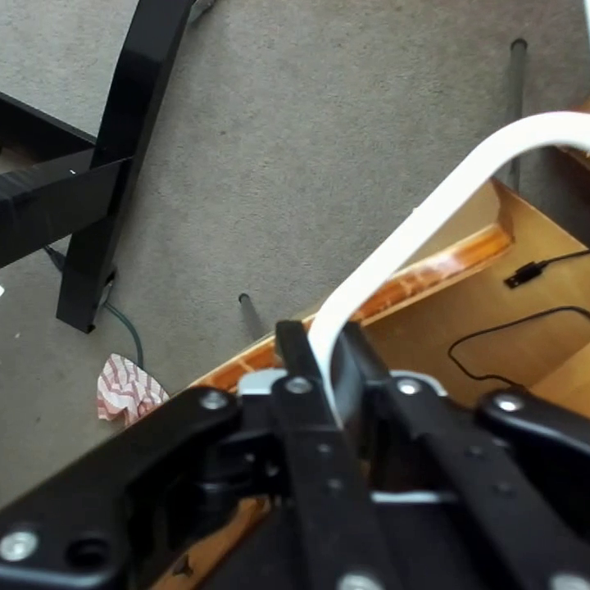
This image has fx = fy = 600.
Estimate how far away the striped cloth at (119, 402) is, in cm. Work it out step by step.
Real size ~ 13.2 cm
Endpoints: (106, 419), (143, 371)
Size in pixels = sqrt((143 - 106)**2 + (419 - 371)**2) = 61 px
Distance from the camera = focal length * real size / size in pixels = 600 * 13.2 / 61 = 129.8 cm
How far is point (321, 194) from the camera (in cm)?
100.4
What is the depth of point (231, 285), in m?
1.120
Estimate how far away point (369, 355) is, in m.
0.145
